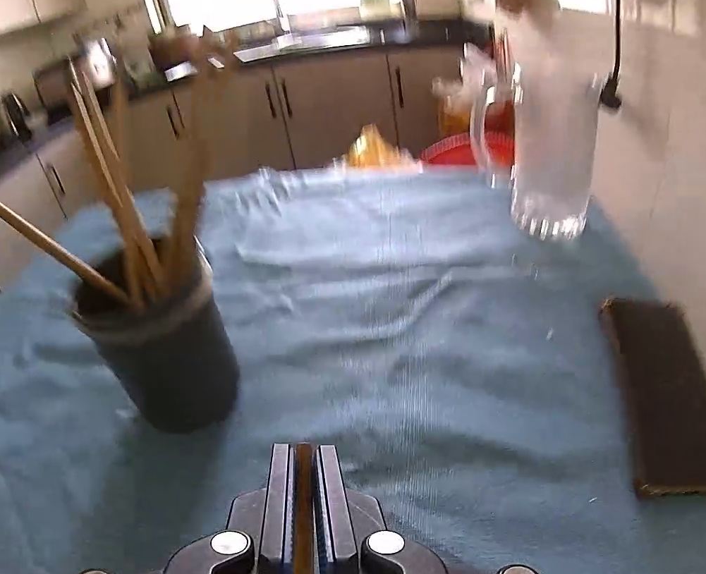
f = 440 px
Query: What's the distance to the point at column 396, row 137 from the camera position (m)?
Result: 1.401 m
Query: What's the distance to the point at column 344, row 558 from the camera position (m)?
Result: 0.065 m
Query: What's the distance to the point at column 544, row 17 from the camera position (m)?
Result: 0.712 m
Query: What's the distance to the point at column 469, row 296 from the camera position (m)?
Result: 0.327 m
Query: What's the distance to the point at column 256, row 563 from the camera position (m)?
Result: 0.064 m
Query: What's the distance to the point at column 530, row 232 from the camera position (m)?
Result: 0.393 m
